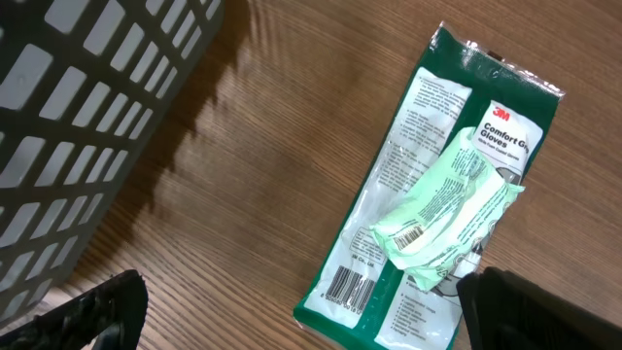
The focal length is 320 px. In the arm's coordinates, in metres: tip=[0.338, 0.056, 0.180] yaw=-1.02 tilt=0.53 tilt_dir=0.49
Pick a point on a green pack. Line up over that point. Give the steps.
Green pack: pixel (363, 306)
Spot straight below the gripper: (304, 228)
Error right in the picture ≈ 0.052 m
Error up in the picture ≈ -0.065 m
Picture right, in the arm's axes = (cos(yaw), sin(yaw)) = (cos(-1.02), sin(-1.02)) = (0.523, -0.852)
Picture up, in the arm's axes = (-sin(yaw), cos(yaw)) = (0.852, 0.523)
Move = error right * picture right + error up * picture up = 0.052 * (0.523, -0.852) + (-0.065) * (0.852, 0.523) = (-0.028, -0.078) m
New position = tip + move = (0.338, 0.056) + (-0.028, -0.078) = (0.310, -0.022) m
Distance to move = sqrt((-0.028)^2 + (-0.078)^2) = 0.083 m
Lined up before the move (within 0.02 m)? 0.083 >= 0.02, so no
